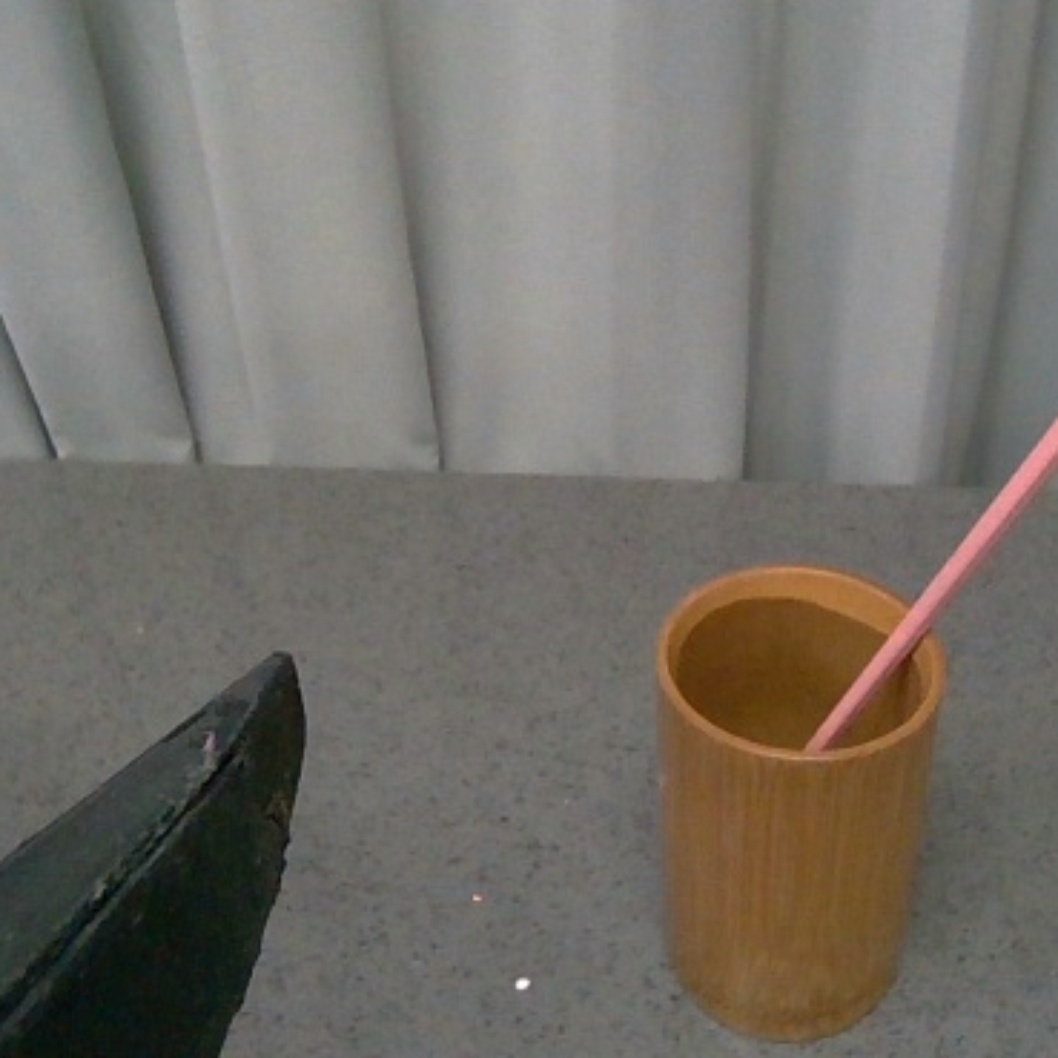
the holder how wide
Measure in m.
0.075
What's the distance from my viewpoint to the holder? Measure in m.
0.303
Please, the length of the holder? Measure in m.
0.149
